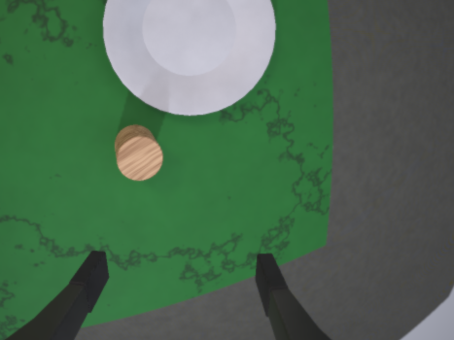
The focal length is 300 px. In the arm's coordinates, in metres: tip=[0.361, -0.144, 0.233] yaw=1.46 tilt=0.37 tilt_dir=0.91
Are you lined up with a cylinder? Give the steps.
Cylinder: at (137, 153)
Going straight down, the gripper lands at: (139, 162)
Offset right in the picture ≈ -0.001 m
Offset up in the picture ≈ 0.010 m
Picture right, in the arm's axes = (cos(yaw), sin(yaw)) = (cos(1.46), sin(1.46)) = (0.111, 0.994)
Picture up, in the arm's axes = (-sin(yaw), cos(yaw)) = (-0.994, 0.111)
Move = offset right × picture right + offset up × picture up = -0.001 × (0.111, 0.994) + 0.010 × (-0.994, 0.111) = (-0.010, 0.000) m
Target = tip + move = (0.361, -0.144) + (-0.010, 0.000) = (0.351, -0.144) m
Distance to move = √((-0.010)² + 0.000²) = 0.010 m
Lined up (within 0.02 m)? 0.010 < 0.02, so yes
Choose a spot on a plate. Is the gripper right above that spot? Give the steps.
Plate: at (189, 28)
Going straight down, the gripper lands at: (139, 162)
Offset right in the picture ≈ 0.058 m
Offset up in the picture ≈ 0.118 m
Picture right, in the arm's axes = (cos(yaw), sin(yaw)) = (cos(1.46), sin(1.46)) = (0.111, 0.994)
Picture up, in the arm's axes = (-sin(yaw), cos(yaw)) = (-0.994, 0.111)
Move = offset right × picture right + offset up × picture up = 0.058 × (0.111, 0.994) + 0.118 × (-0.994, 0.111) = (-0.111, 0.071) m
Target = tip + move = (0.361, -0.144) + (-0.111, 0.071) = (0.250, -0.073) m
Distance to move = √((-0.111)² + 0.071²) = 0.132 m
Lined up (within 0.02 m)? 0.132 ≥ 0.02, so no
